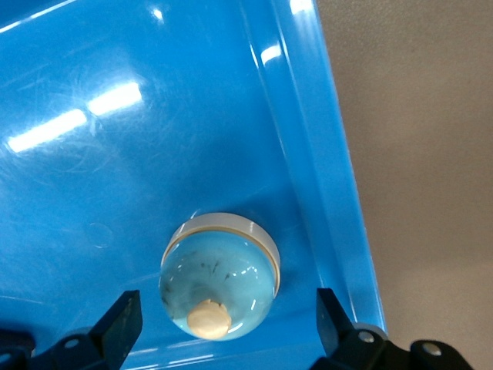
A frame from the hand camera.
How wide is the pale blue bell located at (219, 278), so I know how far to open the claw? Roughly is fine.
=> 6 centimeters.
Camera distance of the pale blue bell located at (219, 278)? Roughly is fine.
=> 13 centimeters.
